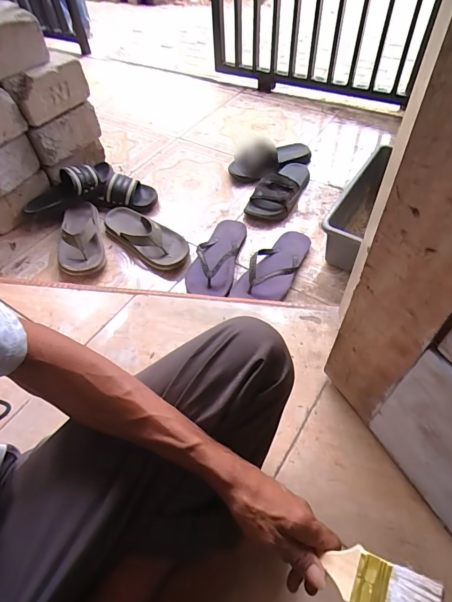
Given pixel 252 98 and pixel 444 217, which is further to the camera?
pixel 252 98

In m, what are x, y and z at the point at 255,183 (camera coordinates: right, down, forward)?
(0.086, -0.345, 1.072)

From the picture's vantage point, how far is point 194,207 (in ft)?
3.436

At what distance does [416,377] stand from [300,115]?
1.202m

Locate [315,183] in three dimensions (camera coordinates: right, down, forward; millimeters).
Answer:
(260, -339, 1059)

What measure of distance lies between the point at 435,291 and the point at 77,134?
105.7 centimetres

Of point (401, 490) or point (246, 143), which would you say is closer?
point (401, 490)

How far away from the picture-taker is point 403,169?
31.5cm

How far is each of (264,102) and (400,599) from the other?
4.911 feet

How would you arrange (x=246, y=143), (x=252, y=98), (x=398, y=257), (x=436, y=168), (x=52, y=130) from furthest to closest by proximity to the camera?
(x=252, y=98)
(x=246, y=143)
(x=52, y=130)
(x=398, y=257)
(x=436, y=168)

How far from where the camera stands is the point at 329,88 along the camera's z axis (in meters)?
1.318

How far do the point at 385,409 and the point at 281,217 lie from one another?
60.4cm

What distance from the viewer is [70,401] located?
0.373 metres

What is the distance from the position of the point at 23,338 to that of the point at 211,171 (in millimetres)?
938

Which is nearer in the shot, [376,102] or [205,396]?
[205,396]

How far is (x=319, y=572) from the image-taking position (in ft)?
1.111

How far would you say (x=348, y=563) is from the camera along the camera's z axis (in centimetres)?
33.1

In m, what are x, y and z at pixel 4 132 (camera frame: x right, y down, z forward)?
(-0.533, -0.406, 0.882)

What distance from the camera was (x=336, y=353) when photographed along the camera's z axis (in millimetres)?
553

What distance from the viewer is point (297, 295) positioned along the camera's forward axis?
82.5cm

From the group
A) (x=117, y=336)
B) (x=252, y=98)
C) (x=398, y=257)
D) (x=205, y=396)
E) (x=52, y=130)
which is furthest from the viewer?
(x=252, y=98)

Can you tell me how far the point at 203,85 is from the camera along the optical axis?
1628 mm

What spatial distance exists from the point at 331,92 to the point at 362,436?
126.5 centimetres
